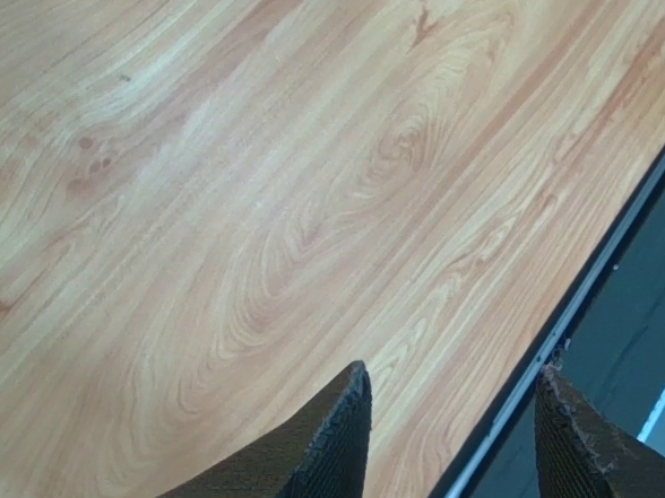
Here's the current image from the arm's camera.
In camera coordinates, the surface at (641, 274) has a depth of 53 centimeters.
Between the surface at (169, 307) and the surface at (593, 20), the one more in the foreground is the surface at (169, 307).
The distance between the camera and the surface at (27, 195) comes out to 33 centimeters.
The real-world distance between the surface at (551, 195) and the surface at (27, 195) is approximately 31 centimeters.
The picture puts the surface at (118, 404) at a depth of 36 centimeters.
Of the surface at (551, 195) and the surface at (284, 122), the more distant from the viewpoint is the surface at (551, 195).
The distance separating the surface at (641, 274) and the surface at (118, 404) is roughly 38 centimeters.
